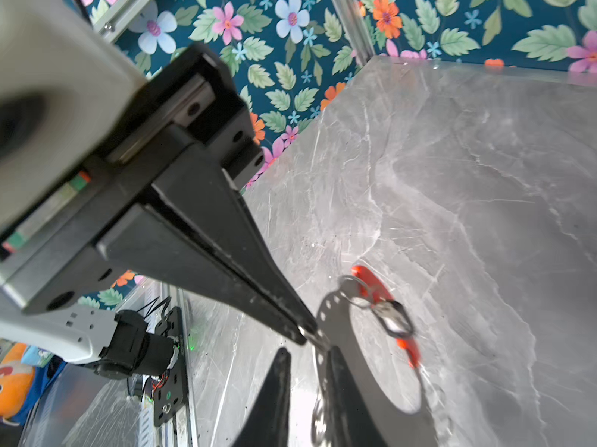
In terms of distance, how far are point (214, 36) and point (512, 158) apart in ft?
1.965

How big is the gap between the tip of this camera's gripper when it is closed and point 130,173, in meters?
0.085

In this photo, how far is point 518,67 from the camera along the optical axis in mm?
393

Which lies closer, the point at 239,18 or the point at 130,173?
the point at 130,173

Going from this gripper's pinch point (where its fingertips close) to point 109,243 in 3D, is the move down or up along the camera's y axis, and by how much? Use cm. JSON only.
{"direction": "up", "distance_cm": 4.2}

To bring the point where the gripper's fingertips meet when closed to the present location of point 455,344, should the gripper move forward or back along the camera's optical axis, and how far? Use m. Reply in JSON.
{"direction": "forward", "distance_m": 0.167}

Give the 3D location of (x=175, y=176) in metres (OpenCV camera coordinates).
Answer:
(-0.041, -0.015, 0.084)

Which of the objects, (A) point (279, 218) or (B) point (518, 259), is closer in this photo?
(B) point (518, 259)

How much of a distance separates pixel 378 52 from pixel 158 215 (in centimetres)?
75.7

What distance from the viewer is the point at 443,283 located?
295 millimetres

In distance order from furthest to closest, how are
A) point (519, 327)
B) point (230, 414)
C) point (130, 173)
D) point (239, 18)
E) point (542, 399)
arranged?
point (239, 18) > point (230, 414) > point (519, 327) > point (542, 399) > point (130, 173)

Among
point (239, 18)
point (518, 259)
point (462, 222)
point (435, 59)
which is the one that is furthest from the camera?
point (239, 18)

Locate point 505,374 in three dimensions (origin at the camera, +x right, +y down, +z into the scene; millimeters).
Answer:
(191, 132, 230)

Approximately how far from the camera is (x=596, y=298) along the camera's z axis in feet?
0.714

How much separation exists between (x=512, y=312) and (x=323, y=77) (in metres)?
0.656

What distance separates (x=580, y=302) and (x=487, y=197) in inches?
5.35

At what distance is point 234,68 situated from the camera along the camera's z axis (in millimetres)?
590

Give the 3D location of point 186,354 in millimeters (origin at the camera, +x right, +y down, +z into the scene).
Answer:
(-211, 233, 493)

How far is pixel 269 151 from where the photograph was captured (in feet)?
2.395

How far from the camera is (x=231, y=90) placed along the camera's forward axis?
105 mm

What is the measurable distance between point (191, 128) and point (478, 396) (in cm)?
31.3

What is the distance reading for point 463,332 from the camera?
26.3 cm

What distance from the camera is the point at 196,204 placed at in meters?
0.087

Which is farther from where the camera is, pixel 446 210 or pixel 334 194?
pixel 334 194

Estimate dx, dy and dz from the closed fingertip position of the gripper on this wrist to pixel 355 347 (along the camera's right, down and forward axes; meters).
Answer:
(0.071, 0.099, 0.223)

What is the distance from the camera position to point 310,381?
0.332m

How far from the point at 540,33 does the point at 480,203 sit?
0.853 ft
